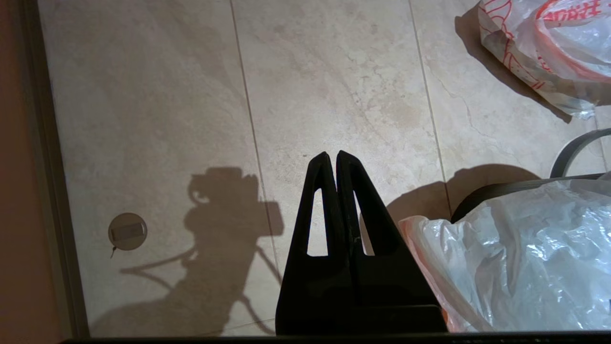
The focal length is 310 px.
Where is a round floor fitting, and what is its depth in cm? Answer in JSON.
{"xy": [127, 231], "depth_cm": 49.5}
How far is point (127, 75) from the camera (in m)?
0.512
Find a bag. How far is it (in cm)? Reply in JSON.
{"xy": [525, 258], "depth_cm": 25.3}
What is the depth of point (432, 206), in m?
0.519
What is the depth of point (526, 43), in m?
0.443
